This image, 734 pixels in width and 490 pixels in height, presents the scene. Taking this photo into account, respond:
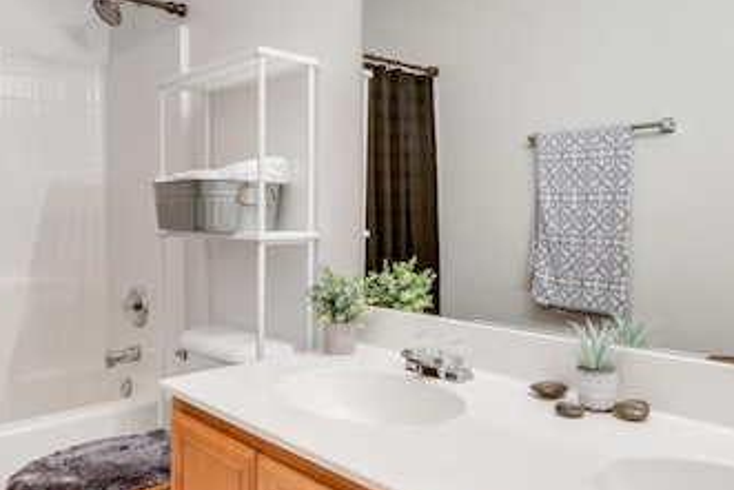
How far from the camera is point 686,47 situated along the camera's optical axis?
1.05 meters

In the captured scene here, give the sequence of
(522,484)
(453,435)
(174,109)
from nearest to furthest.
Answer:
(522,484) < (453,435) < (174,109)

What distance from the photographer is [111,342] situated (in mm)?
2718

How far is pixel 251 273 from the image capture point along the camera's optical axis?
1965 mm

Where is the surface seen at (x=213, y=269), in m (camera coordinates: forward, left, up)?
(2.14, 0.54, -0.08)

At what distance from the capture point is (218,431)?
1190mm

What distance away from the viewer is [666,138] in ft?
3.56

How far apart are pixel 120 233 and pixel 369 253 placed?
1485mm

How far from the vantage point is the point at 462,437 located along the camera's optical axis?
38.4 inches

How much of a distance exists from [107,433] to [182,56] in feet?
4.46

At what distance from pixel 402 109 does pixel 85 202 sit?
177 centimetres

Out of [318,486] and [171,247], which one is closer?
[318,486]

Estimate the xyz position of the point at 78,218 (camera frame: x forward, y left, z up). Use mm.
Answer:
(2664, 1263, 122)

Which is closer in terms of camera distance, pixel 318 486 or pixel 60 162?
pixel 318 486

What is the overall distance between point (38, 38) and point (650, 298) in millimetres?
2556

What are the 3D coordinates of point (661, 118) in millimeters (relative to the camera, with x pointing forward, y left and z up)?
(1088, -533, 230)

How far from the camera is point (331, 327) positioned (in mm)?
1546

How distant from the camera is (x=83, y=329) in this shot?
2.67 meters

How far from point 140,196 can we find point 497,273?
1.69 metres

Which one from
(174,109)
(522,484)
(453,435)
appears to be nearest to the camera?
(522,484)

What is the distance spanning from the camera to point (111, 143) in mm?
2668

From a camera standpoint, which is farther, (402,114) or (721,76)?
(402,114)

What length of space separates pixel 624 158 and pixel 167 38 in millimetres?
1809
